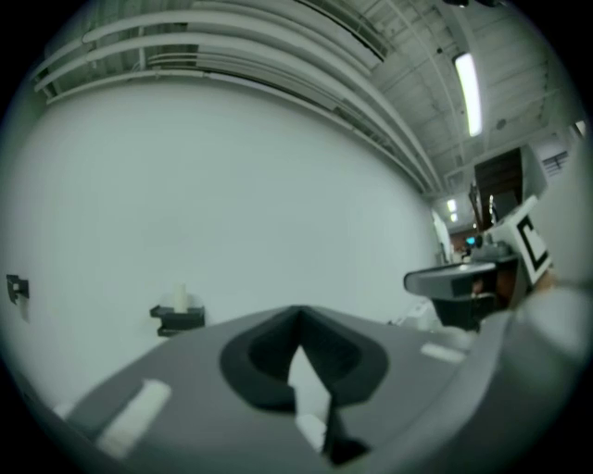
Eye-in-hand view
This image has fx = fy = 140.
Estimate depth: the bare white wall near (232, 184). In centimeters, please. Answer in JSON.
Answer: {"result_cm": 56.4}
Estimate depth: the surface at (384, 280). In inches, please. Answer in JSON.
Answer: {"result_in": 39.4}
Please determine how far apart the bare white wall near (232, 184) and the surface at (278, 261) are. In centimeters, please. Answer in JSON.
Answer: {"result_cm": 40.0}
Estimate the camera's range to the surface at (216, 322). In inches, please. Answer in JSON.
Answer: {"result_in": 16.8}
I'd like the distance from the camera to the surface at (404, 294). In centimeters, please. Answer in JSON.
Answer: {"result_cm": 116.3}
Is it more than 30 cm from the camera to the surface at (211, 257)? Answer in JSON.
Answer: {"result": true}
